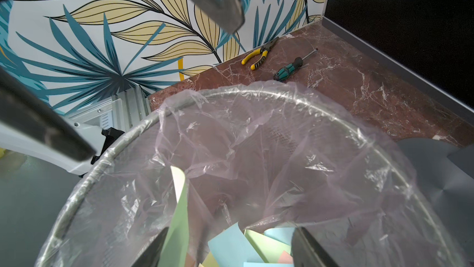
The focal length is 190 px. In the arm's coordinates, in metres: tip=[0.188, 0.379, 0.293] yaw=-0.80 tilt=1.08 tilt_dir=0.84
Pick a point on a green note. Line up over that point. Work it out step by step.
Green note: at (175, 239)
Spot straight below the gripper: (249, 257)
Gap right in the image ≈ -0.026 m
Gap up in the image ≈ -0.003 m
Image right, in the arm's axes = (cos(yaw), sin(yaw)) = (cos(-0.80), sin(-0.80)) = (0.697, -0.717)
Image up, in the arm's axes = (-sin(yaw), cos(yaw)) = (0.717, 0.697)
Move = gap right × image right + gap up × image up = -0.026 × (0.697, -0.717) + (-0.003) × (0.717, 0.697) = (-0.020, 0.017) m
Target = tip + move = (0.188, 0.379) + (-0.020, 0.017) = (0.168, 0.396) m
Length of the move = √((-0.020)² + 0.017²) = 0.026 m
Already lined up (within 0.02 m)? 0.026 ≥ 0.02, so no
